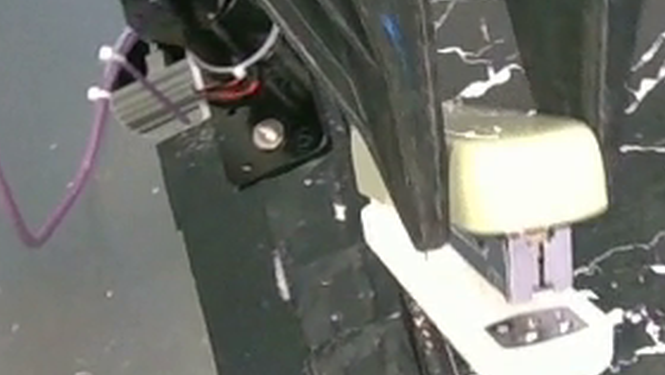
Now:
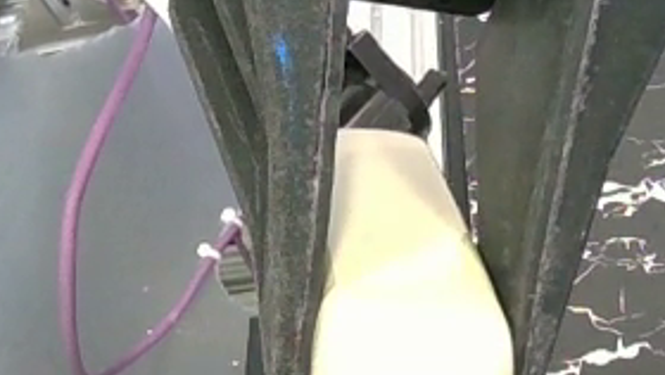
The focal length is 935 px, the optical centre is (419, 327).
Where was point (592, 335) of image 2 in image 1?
[463, 71]
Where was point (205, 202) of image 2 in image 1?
[81, 47]
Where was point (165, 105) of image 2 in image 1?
out of view
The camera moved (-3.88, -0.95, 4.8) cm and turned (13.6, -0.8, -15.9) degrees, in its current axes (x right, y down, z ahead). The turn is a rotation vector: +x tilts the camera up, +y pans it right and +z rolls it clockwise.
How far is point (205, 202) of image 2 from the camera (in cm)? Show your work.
Same point in image 1: (81, 47)
Lens distortion: small
Corrected for the turn = (81, 47) rotated by (-13.6, 0.8, 15.9) degrees = (167, 200)
Parallax in x = 167 − 205 = -38 px
Pixels from centre = 167 − 419 = -252 px
Depth = (focal length × move right − pixels from centre × move ahead) ÷ parallax = (935 × (-3.88) − (-252) × 4.8) ÷ (-38) = (-3627.8 − (-1209.6)) ÷ (-38) = -2418.2 ÷ (-38) = 63.6 cm
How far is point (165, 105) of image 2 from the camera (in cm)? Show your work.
Same point in image 1: out of view, so can't triangulate
Depth ≈ 68.5 cm
